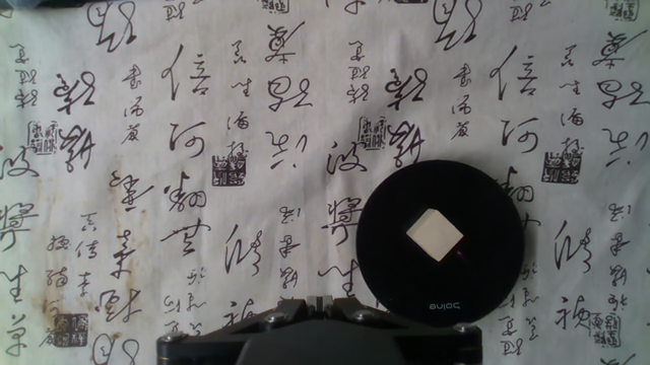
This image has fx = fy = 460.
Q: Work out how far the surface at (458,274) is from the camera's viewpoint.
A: 408 millimeters.
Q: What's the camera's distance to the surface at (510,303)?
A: About 420 millimeters.
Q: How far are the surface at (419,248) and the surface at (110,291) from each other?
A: roughly 283 millimeters
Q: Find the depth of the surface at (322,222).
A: Approximately 424 millimeters.
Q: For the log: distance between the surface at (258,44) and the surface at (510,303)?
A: Around 331 millimeters, point to point.
